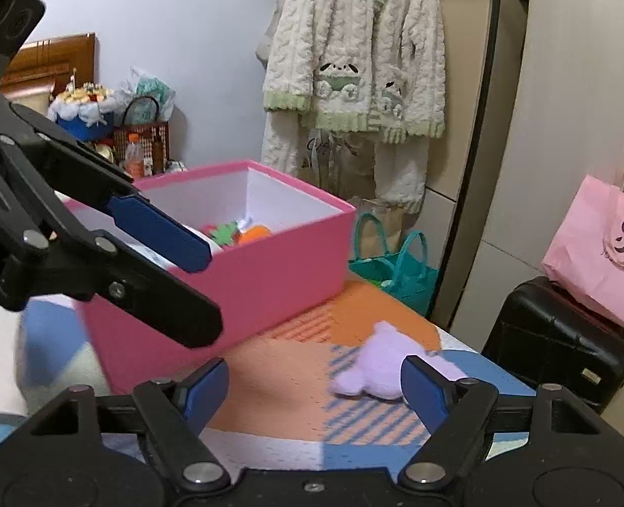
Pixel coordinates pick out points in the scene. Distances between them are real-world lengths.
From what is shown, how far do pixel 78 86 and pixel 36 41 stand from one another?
11.03 inches

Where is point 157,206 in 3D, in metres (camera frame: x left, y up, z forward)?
(0.191, 0.061, 0.438)

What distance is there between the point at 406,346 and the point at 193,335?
24.1 cm

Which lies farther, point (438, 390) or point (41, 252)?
point (438, 390)

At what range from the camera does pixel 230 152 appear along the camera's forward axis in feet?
5.055

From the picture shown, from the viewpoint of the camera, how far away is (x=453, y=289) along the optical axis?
3.802ft

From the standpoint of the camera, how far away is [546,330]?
2.228 ft

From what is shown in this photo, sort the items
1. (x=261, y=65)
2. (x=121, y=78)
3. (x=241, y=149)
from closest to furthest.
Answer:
(x=121, y=78)
(x=261, y=65)
(x=241, y=149)

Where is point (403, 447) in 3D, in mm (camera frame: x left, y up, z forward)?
(-72, -150, 259)

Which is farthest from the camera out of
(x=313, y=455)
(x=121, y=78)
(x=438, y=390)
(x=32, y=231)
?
(x=121, y=78)

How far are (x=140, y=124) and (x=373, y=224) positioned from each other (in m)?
0.890

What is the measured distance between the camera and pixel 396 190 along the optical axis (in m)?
1.249

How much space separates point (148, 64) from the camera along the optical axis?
1.196 m

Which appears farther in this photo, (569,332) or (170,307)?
(569,332)

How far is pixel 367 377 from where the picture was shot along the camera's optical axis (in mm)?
297

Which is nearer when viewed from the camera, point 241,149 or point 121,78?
point 121,78

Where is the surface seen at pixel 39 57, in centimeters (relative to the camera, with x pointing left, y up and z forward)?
(96.1, 72.2, 93.6)

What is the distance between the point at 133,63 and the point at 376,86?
89.7cm

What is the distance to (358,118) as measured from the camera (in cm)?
96.1

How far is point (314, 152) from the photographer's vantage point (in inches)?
60.24

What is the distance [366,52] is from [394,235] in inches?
24.00

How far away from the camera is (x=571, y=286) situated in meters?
0.684

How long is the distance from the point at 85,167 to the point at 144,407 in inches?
4.72
